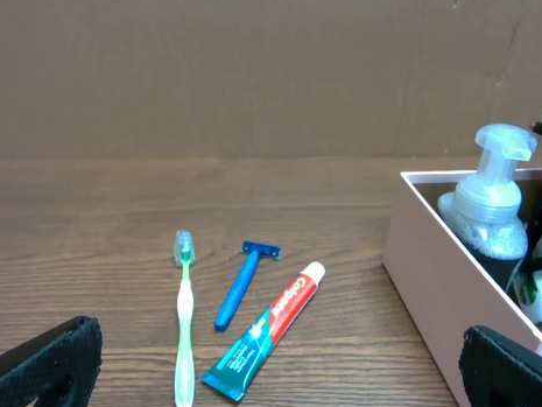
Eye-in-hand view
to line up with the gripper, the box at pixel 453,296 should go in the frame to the left.
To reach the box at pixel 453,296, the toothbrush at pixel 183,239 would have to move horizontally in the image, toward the right.
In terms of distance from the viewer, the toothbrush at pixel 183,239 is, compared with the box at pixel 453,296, farther.
